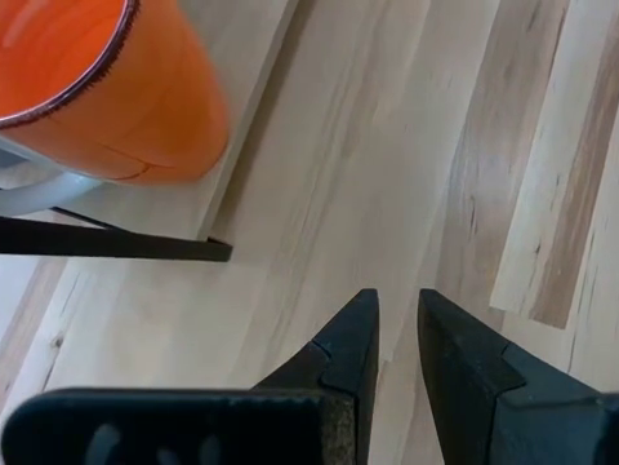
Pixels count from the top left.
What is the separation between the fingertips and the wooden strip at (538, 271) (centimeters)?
16.0 centimeters
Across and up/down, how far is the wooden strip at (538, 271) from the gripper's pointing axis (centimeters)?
Right by 9.0 centimeters; down by 4.6 centimeters
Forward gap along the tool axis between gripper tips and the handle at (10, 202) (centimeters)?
8.0 centimeters
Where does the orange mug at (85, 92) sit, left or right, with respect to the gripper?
Left
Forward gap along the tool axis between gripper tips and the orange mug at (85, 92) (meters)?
0.036 meters
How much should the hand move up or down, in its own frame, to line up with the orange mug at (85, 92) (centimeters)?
Up by 5.4 centimeters
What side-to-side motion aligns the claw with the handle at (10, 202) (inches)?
Left by 6.6 inches
